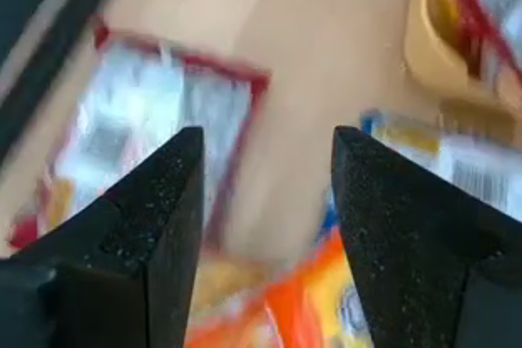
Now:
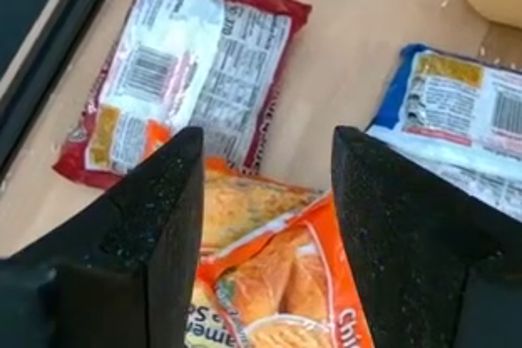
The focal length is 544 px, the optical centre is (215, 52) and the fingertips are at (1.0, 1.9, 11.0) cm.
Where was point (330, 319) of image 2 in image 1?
out of view
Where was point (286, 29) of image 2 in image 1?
[247, 97]
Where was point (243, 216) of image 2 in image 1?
[201, 296]
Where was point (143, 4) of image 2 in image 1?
[101, 75]
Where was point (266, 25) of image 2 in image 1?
[226, 95]
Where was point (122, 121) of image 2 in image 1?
[79, 192]
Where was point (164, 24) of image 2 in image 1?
[124, 93]
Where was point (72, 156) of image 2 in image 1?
[26, 230]
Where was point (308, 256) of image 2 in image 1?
[264, 340]
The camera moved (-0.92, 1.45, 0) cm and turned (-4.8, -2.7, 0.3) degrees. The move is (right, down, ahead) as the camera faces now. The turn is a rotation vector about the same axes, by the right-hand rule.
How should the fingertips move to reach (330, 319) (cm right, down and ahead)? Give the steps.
Match in image 1: out of view, so can't triangulate
Estimated depth ≈ 24.1 cm
Right of the camera = (x - centre x) * depth / focal length = (330 - 215) * 24.1 / 544 = 5.1 cm
Down from the camera = (y - centre y) * depth / focal length = (319 - 52) * 24.1 / 544 = 11.8 cm
From the fingertips = (right, down, depth) - fingertips = (5.1, 11.8, 24.1) - (1.0, 1.9, 11.0) = (4.1, 9.9, 13.1) cm
Between the fingers? no
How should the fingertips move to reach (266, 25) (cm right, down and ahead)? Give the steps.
Match in image 1: (226, 95)
Lens distortion: small
Without the rotation = (226, 95) rotated by (4.8, 2.7, -0.3) degrees = (252, 49)
Disparity in y = 49 - 25 = 24 px
Pixels from centre = 49 - 52 = -3 px
Depth = (focal length * move down - pixels from centre * move ahead) / disparity = (544 * 1.45 - (-3) * 0) / 24 = (788.8 - 0) / 24 = 788.8 / 24 = 32.9 cm
Right of the camera = (x - centre x) * depth / focal length = (266 - 215) * 32.9 / 544 = 3.1 cm
Down from the camera = (y - centre y) * depth / focal length = (25 - 52) * 32.9 / 544 = -1.6 cm
From the fingertips = (right, down, depth) - fingertips = (3.1, -1.6, 32.9) - (1.0, 1.9, 11.0) = (2.1, -3.5, 21.9) cm
Between the fingers? no
